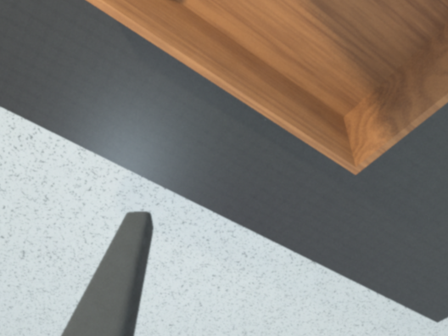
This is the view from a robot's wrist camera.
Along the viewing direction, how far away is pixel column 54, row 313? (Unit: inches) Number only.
87.0
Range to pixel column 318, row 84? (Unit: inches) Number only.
16.1
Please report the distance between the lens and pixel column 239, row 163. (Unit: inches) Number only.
18.9
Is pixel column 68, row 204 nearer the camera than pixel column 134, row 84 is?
no
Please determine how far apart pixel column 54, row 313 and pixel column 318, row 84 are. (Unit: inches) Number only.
85.3
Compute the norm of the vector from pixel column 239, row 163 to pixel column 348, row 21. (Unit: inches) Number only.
7.2
